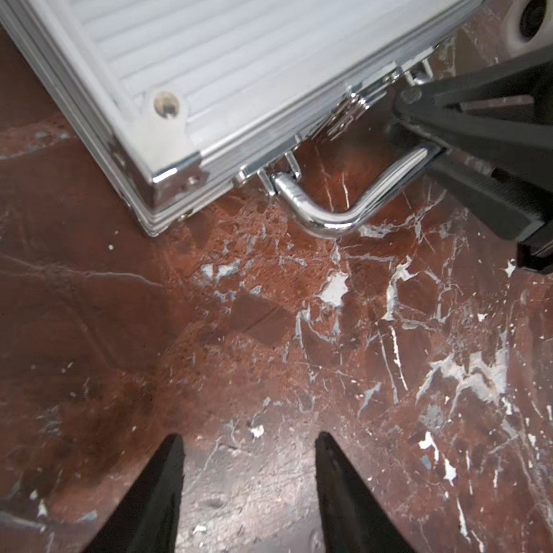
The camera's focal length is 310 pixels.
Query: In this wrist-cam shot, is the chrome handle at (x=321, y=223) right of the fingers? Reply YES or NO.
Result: YES
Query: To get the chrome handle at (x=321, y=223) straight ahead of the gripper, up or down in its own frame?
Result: up
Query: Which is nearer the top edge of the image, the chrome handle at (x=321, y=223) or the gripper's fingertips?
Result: the chrome handle at (x=321, y=223)
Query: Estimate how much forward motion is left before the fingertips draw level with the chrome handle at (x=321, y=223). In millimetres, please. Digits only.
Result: 60
